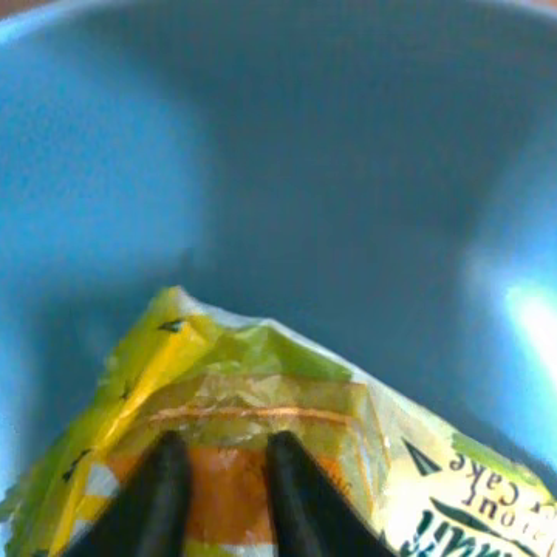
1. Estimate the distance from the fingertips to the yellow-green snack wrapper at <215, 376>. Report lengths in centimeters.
1.9
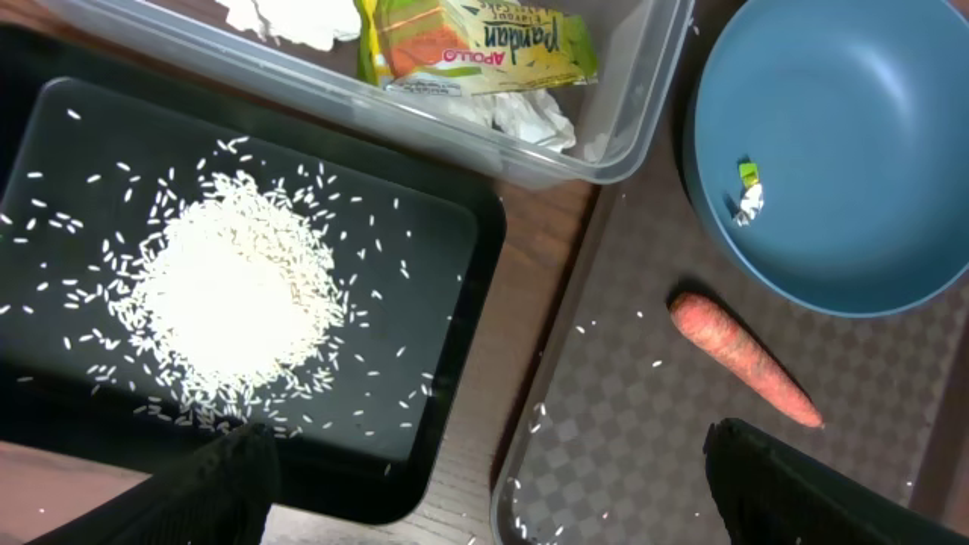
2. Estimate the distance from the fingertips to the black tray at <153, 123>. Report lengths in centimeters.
27.9
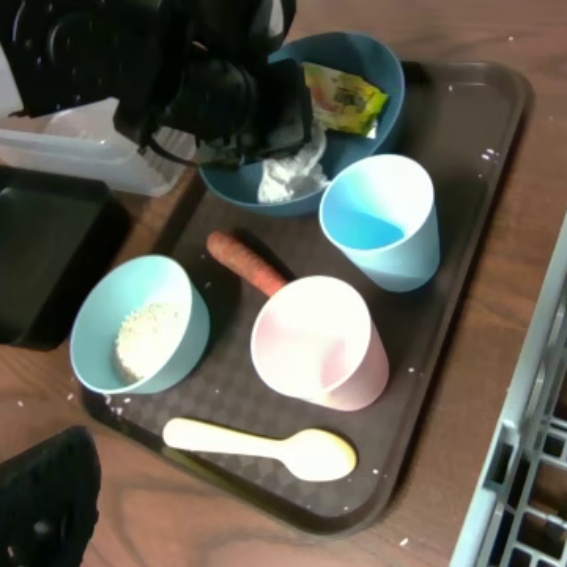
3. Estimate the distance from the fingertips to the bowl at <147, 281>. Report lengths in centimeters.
39.1
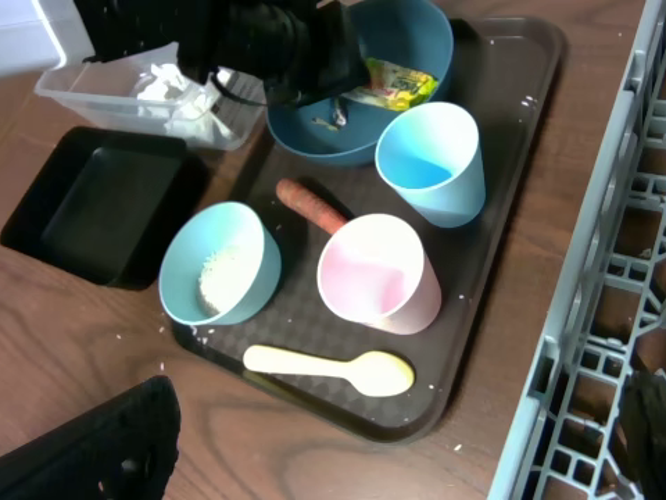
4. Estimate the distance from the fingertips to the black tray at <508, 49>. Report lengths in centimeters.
42.8
